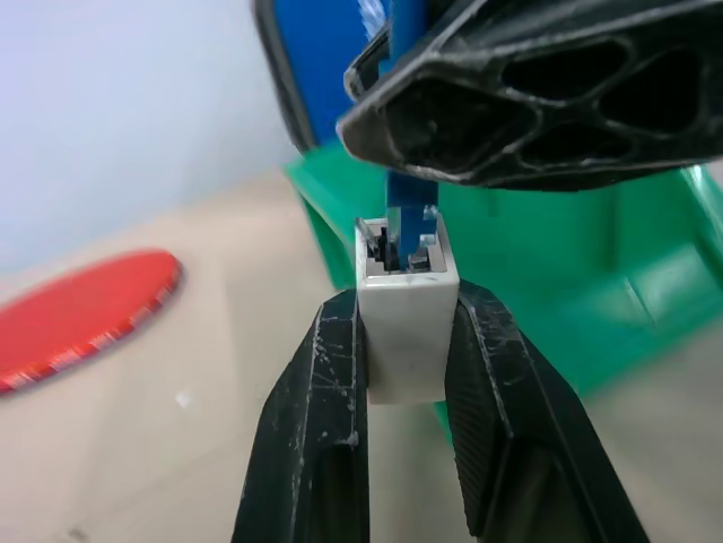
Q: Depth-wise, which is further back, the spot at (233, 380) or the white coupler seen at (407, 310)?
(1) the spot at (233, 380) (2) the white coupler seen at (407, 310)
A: (1) the spot at (233, 380)
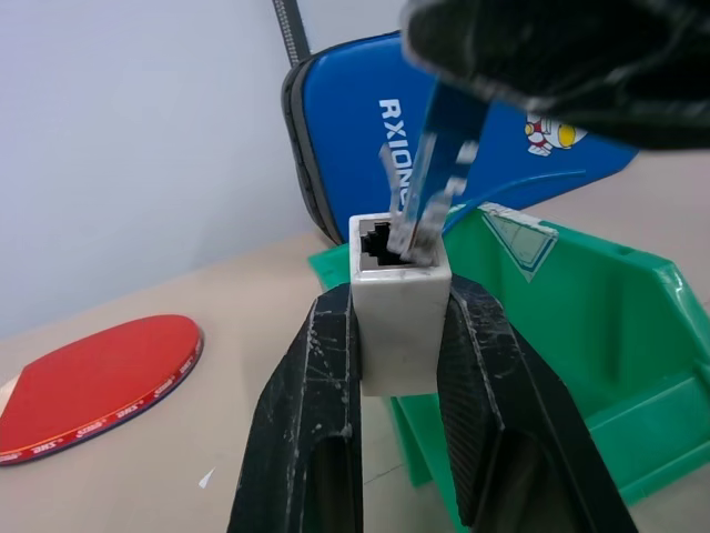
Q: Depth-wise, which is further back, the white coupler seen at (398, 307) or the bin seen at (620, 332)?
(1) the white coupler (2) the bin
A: (2) the bin
